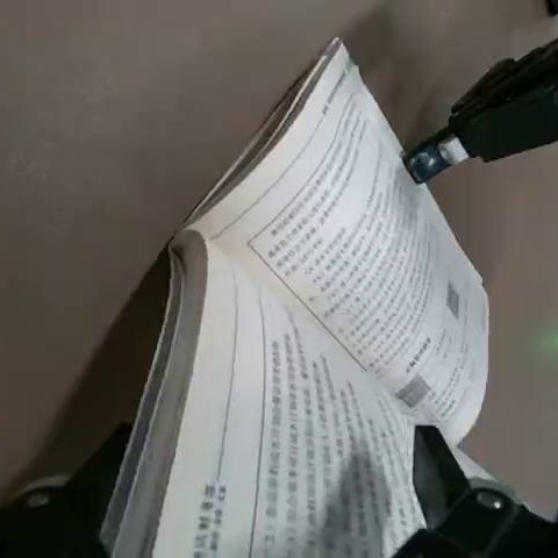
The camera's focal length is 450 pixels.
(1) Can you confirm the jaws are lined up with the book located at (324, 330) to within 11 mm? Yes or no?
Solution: no
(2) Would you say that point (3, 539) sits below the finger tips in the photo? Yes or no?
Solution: yes
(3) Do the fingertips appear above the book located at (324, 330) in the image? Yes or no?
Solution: no
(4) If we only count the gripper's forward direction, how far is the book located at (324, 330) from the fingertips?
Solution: 7.4 cm
